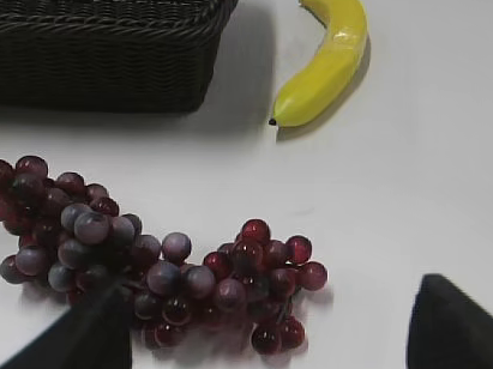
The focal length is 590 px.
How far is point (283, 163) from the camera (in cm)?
44.6
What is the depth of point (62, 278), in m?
0.350
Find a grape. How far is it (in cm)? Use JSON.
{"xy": [92, 225], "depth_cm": 32.4}
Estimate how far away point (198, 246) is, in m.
0.402
